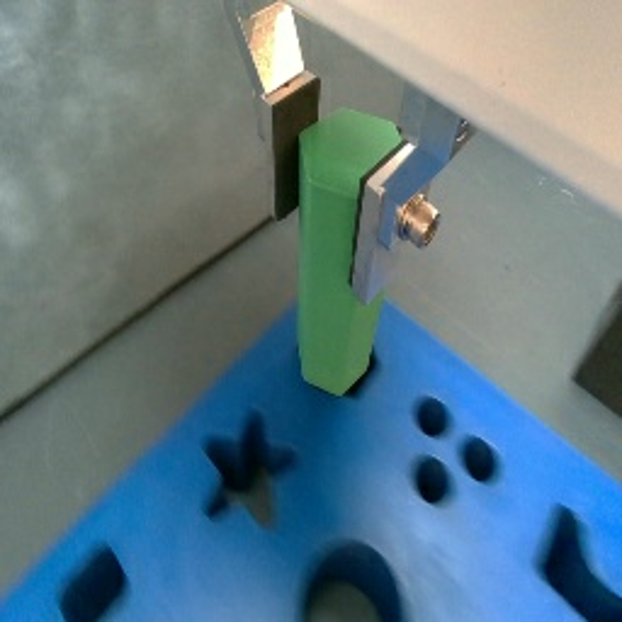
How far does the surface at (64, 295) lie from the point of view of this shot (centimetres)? Somewhere near 27 cm.
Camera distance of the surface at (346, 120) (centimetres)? Close to 14 cm.
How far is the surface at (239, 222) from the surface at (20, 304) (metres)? The distance is about 0.17 m.
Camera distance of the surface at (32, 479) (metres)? I'd estimate 0.23 m.
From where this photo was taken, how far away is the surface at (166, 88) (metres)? Depth: 0.30 m.
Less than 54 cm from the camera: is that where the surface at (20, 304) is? yes
